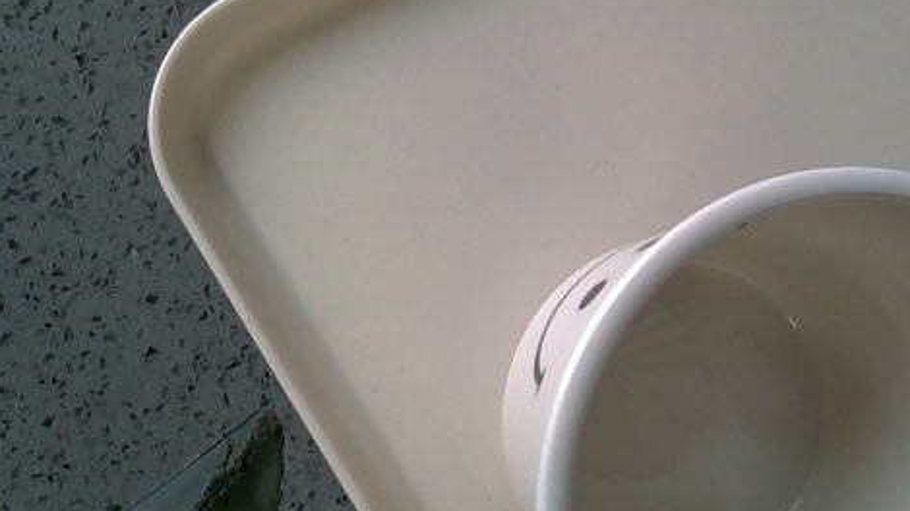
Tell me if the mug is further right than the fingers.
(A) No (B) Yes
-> B
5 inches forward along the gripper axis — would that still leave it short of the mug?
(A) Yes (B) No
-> B
